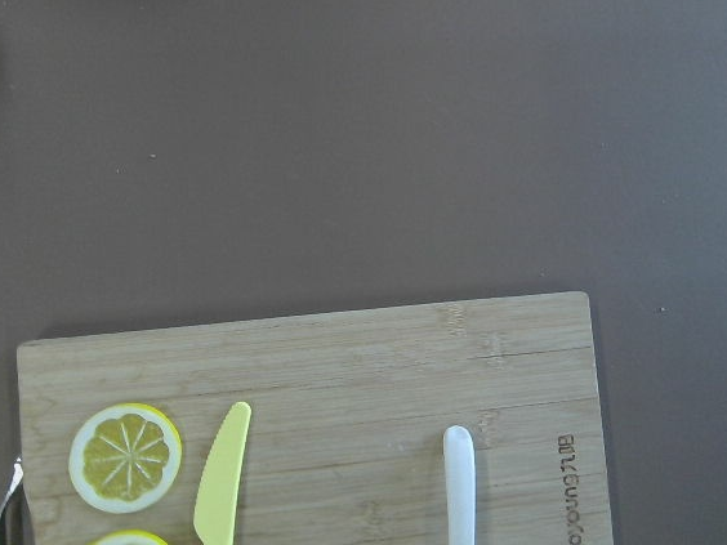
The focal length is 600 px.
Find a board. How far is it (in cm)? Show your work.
Pixel: (356, 393)
Endpoints: (24, 460), (600, 417)
Apparent span = √((600 − 24)² + (460 − 417)²) = 578 px
Physical span ≈ 32.7 cm
Distance from the camera = focal length × physical span / apparent span = 600 × 32.7 / 578 = 33.9 cm
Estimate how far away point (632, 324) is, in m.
0.384
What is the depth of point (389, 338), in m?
0.351
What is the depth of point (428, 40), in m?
0.385
